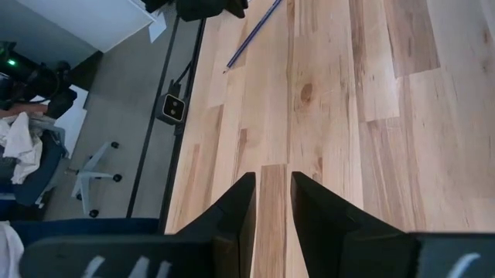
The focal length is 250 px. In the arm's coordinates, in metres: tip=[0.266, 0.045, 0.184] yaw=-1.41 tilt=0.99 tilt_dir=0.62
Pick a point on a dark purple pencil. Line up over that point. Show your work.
Dark purple pencil: pixel (268, 14)
Spot straight below the gripper: (371, 233)
Gap right in the image ≈ -0.094 m
Gap up in the image ≈ 0.386 m
Image right, in the arm's axes = (cos(yaw), sin(yaw)) = (cos(-1.41), sin(-1.41)) = (0.160, -0.987)
Image up, in the arm's axes = (-sin(yaw), cos(yaw)) = (0.987, 0.160)
Move = gap right * image right + gap up * image up = -0.094 * (0.160, -0.987) + 0.386 * (0.987, 0.160) = (0.366, 0.155) m
Goal = tip + move = (0.266, 0.045) + (0.366, 0.155) = (0.632, 0.200) m
Distance to move = sqrt(0.366^2 + 0.155^2) = 0.397 m
Already lined up (within 0.02 m)? 0.397 >= 0.02, so no
